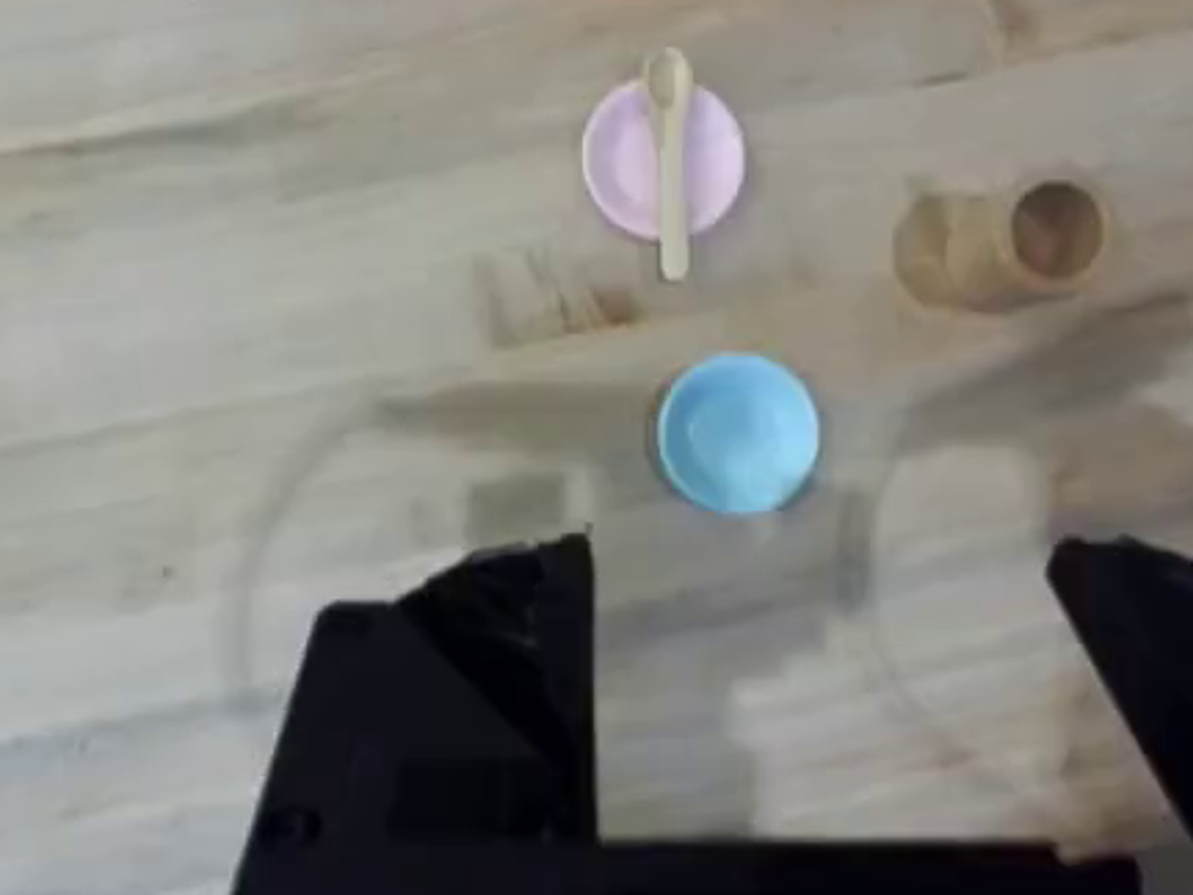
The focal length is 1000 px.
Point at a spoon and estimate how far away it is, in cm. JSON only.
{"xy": [669, 81], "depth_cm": 47.7}
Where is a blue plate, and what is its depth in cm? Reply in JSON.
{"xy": [735, 426], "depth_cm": 49.1}
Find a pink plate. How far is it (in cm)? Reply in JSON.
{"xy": [619, 164], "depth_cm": 48.7}
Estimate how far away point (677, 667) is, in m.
0.496
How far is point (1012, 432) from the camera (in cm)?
50.6
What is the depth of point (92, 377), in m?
0.475
